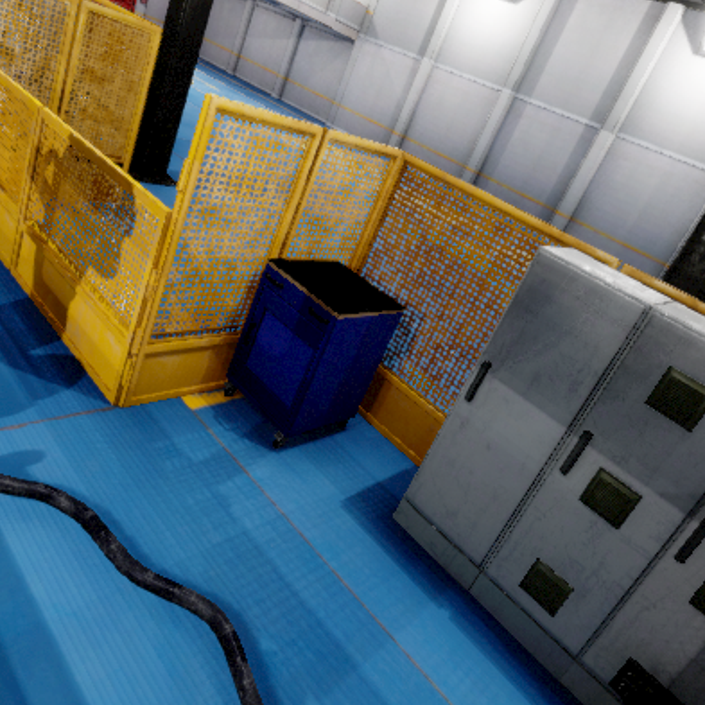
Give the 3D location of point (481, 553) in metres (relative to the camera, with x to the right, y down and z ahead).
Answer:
(0.83, 1.27, 3.81)

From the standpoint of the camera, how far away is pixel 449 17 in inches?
833

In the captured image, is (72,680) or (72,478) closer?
(72,680)

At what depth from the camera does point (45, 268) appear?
4659 mm

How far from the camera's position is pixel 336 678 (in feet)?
10.0

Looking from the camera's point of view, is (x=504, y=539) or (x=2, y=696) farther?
(x=504, y=539)

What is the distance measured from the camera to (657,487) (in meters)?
3.09

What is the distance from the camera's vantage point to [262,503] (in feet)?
12.8

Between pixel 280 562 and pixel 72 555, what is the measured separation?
1143 mm

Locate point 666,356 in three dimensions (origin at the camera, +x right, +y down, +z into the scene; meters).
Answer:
(1.62, 0.01, 2.97)

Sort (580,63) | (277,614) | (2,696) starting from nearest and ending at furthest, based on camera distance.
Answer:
(2,696) < (277,614) < (580,63)

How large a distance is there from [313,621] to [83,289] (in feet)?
9.25

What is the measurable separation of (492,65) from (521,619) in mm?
21321

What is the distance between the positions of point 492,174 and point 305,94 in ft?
36.1

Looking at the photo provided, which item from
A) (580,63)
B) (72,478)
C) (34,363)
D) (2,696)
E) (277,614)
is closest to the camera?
(2,696)

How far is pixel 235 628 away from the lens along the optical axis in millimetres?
3073

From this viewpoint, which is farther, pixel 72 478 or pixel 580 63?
pixel 580 63

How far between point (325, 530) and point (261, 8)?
30844 millimetres

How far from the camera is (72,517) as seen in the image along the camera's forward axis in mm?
3213

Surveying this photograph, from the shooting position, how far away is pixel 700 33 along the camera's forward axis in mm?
16453

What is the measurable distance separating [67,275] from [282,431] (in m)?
2.05

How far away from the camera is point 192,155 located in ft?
10.9

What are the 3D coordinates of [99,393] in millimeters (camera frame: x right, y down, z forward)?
(-1824, 280, 4173)
